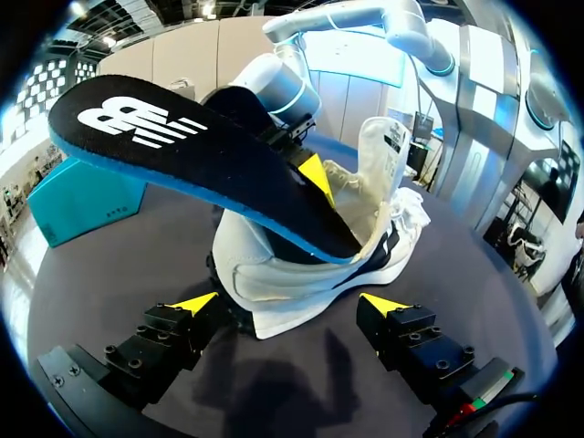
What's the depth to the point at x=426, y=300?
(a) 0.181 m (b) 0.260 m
a
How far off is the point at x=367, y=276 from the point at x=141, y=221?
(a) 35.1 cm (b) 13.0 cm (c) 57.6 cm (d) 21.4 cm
a
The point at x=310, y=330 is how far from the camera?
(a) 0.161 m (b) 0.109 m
a
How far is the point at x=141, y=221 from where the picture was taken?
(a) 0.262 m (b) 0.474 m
a
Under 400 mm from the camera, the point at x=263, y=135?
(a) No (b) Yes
b
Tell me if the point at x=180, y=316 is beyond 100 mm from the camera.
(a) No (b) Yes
a
